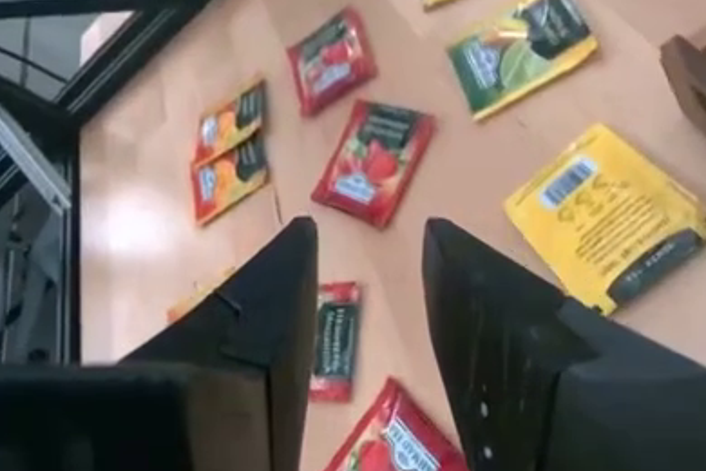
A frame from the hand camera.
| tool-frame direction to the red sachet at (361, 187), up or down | down |
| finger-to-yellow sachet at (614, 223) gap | 193 mm |
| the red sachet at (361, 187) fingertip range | 257 mm |
